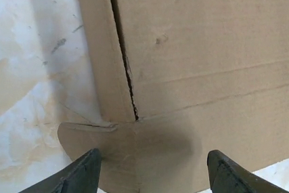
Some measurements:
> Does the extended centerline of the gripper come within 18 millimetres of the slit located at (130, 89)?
No
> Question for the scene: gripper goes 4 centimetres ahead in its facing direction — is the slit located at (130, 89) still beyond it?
No
